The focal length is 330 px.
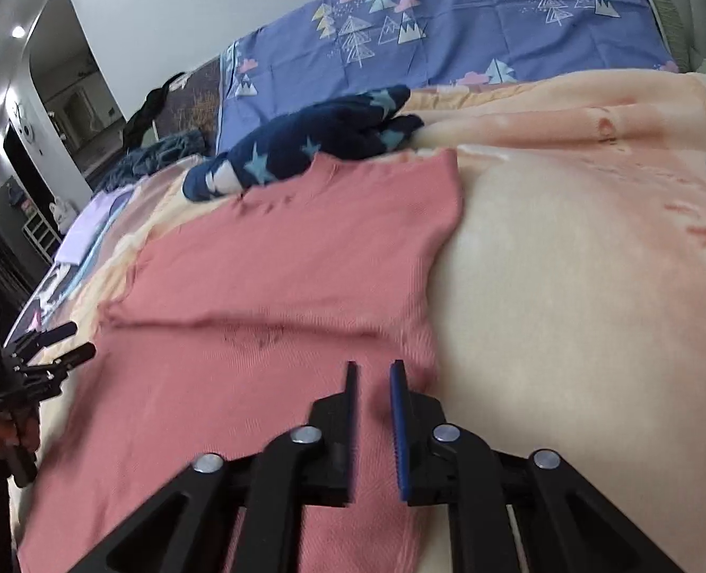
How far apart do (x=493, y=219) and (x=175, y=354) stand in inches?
9.76

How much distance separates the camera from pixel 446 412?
0.120 meters

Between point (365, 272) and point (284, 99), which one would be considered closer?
point (365, 272)

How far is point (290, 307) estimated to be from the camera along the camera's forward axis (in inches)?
7.72

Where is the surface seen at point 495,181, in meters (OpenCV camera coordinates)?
(0.106, -0.080, 0.218)

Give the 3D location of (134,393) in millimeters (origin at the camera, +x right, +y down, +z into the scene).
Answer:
(-178, 85, 210)

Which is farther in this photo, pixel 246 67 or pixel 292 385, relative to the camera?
pixel 246 67

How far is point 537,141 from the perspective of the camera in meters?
0.332

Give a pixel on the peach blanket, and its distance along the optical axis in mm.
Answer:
[619,289], 116 mm

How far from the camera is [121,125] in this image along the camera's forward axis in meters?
2.760

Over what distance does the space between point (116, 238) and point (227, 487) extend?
882 millimetres

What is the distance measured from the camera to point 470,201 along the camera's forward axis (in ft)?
0.685

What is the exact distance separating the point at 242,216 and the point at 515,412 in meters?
0.310

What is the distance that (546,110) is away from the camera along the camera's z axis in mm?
344

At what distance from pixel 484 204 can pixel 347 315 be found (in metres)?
0.117

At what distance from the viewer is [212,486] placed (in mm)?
58

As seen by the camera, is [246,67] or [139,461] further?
[246,67]

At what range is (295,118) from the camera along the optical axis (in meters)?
0.320
